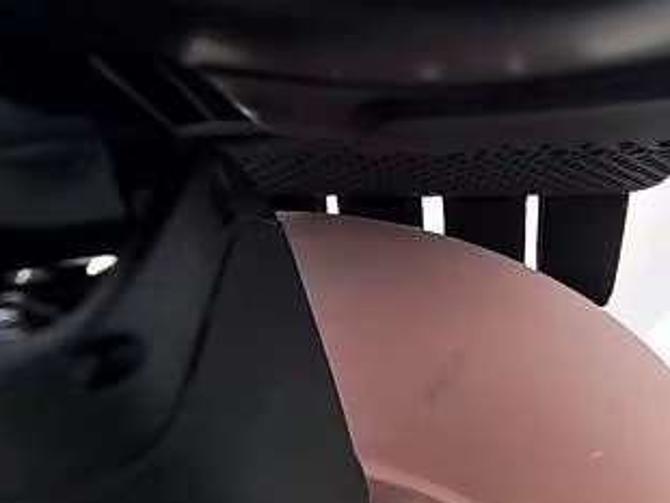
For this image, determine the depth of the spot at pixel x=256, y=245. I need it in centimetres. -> The depth is 6.5 cm.
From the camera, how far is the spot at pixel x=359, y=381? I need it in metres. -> About 0.106 m.
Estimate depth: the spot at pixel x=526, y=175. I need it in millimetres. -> It's roughly 80 mm from the lens.
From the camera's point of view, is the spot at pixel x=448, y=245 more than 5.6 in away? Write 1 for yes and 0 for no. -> 0
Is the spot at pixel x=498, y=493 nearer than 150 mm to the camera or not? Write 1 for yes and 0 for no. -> 1
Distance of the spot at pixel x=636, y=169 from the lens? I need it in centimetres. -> 7.8 cm.
